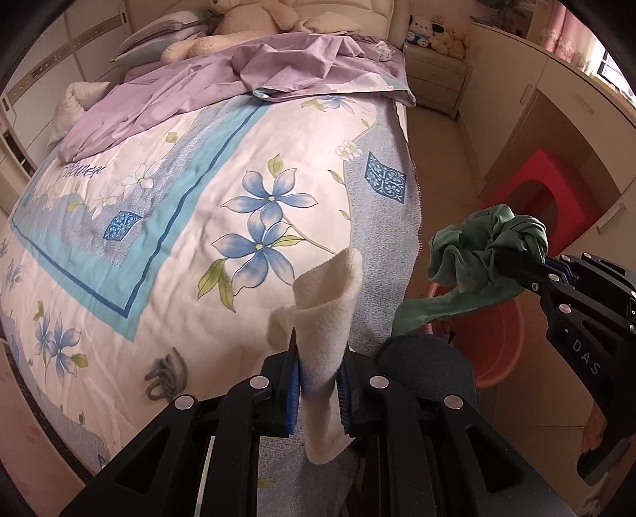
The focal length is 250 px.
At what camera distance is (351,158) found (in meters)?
0.42

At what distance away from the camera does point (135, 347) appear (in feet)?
0.80

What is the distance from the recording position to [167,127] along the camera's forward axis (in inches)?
18.57

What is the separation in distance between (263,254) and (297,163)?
0.18 meters

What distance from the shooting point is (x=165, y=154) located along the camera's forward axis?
0.42 meters

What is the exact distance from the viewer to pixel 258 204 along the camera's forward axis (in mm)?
330

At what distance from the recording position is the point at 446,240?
0.15 meters

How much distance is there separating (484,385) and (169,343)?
20.12 inches

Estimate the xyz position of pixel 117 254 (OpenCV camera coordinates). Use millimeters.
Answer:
(-335, -33, 308)

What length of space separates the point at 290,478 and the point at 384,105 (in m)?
0.86

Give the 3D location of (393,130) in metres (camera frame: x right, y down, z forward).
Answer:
(0.194, -0.366, 0.526)

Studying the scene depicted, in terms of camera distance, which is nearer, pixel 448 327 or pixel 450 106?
pixel 448 327

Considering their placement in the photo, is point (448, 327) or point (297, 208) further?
point (448, 327)

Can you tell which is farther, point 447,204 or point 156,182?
point 447,204

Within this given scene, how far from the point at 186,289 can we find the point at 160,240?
112 millimetres

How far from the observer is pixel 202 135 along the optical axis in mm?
438

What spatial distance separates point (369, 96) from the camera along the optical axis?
554 millimetres
